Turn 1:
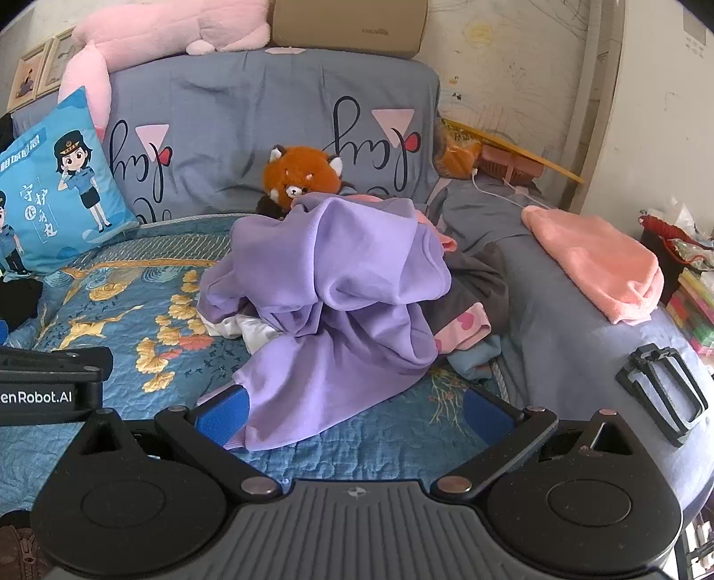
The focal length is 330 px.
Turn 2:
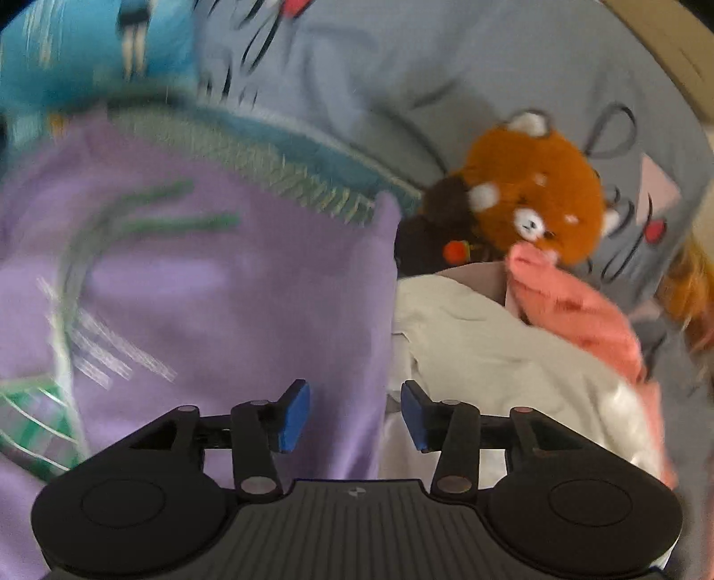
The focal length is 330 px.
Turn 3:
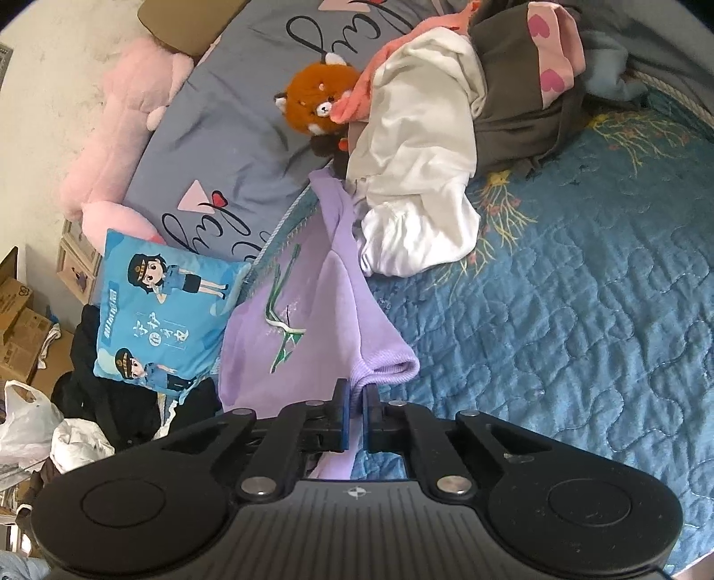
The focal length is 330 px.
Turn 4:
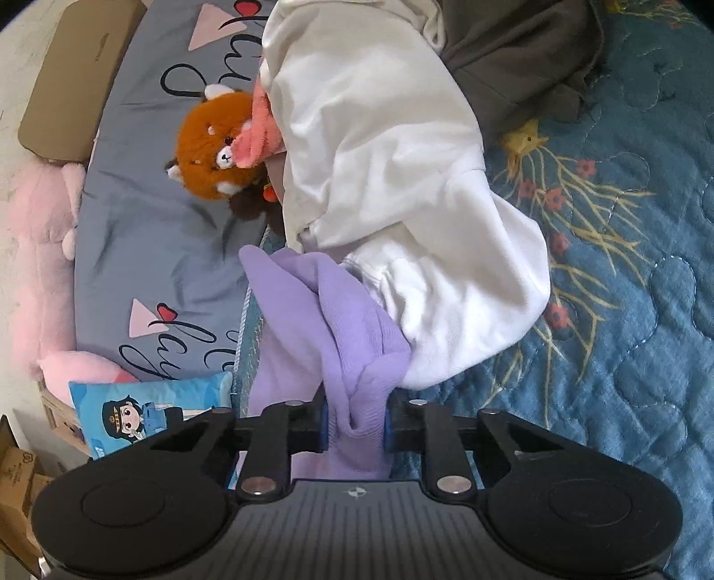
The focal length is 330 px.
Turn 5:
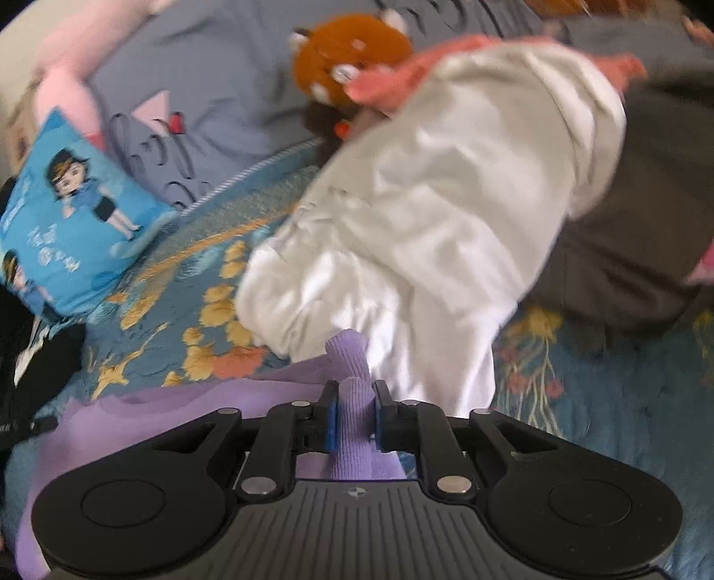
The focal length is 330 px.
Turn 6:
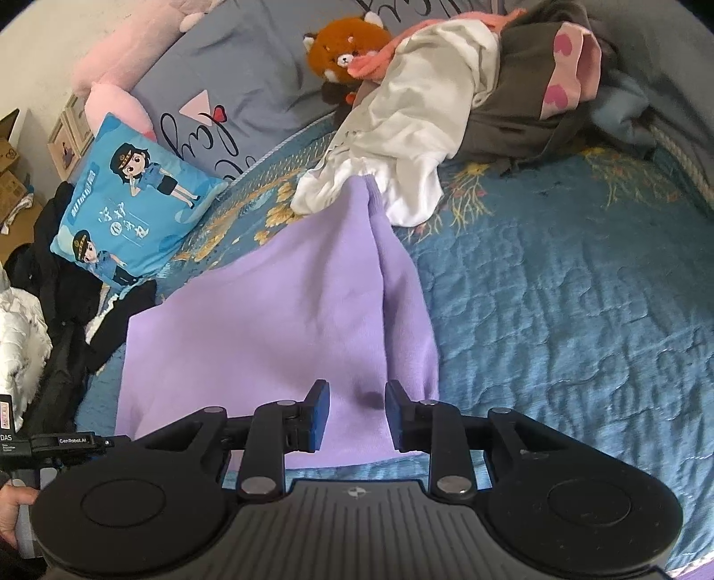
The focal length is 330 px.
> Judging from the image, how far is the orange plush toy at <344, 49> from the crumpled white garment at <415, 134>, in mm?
283 mm or so.
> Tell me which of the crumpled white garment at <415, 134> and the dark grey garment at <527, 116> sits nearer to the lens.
The dark grey garment is closer to the camera.
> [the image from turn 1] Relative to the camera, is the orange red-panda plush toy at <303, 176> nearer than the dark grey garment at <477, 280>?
No
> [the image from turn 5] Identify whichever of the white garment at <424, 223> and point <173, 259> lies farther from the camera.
Point <173, 259> is the farther one.
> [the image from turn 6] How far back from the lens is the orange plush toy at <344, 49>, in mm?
Looks like 422 mm.
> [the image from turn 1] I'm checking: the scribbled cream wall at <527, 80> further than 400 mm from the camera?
Yes
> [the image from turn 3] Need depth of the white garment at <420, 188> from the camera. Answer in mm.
That's 317 mm.
